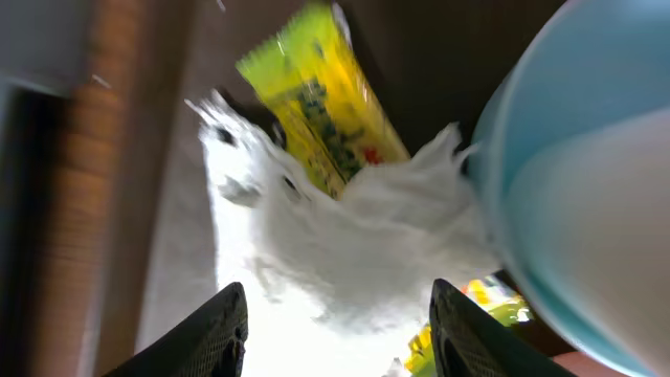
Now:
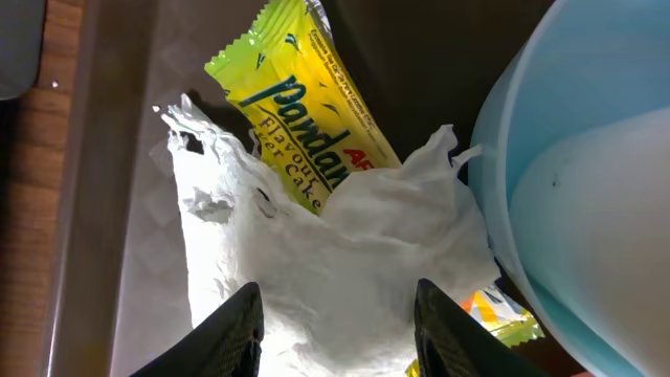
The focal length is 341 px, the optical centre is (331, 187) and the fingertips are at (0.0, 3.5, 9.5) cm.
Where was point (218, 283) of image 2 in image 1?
[245, 260]
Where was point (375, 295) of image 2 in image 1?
[385, 274]
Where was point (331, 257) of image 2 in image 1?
[347, 238]
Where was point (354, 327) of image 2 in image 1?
[366, 301]
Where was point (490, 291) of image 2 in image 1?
[481, 277]
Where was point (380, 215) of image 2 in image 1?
[390, 204]
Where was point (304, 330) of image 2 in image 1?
[320, 303]
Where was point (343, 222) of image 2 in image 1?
[358, 209]
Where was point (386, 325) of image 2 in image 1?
[394, 301]
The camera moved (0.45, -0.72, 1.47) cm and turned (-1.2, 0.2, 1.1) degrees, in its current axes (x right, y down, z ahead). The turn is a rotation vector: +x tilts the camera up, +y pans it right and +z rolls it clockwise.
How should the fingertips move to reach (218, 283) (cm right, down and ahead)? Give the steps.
Same point in image 1: (245, 260)
Lens distortion: small
With the camera's turn undone = (245, 260) rotated by (1.2, -0.2, -1.1) degrees = (245, 254)
Parallax in y = 254 − 283 = -29 px
Pixels from centre = 254 − 187 = 67 px
Depth = (focal length × move down − pixels from centre × move ahead) / parallax = (341 × (-0.72) − 67 × 1.47) / (-29) = (-245.52 − 98.49) / (-29) = -344.01 / (-29) = 11.9 cm
Right of the camera = (x − centre x) × depth / focal length = (218 − 331) × 11.9 / 341 = -3.9 cm
Down from the camera = (y − centre y) × depth / focal length = (283 − 187) × 11.9 / 341 = 3.4 cm
From the fingertips = (right, down, depth) − fingertips = (-3.9, 3.4, 11.9) − (0.0, 3.5, 9.5) = (-3.9, -0.1, 2.4) cm
Is that point where the fingertips would close? no
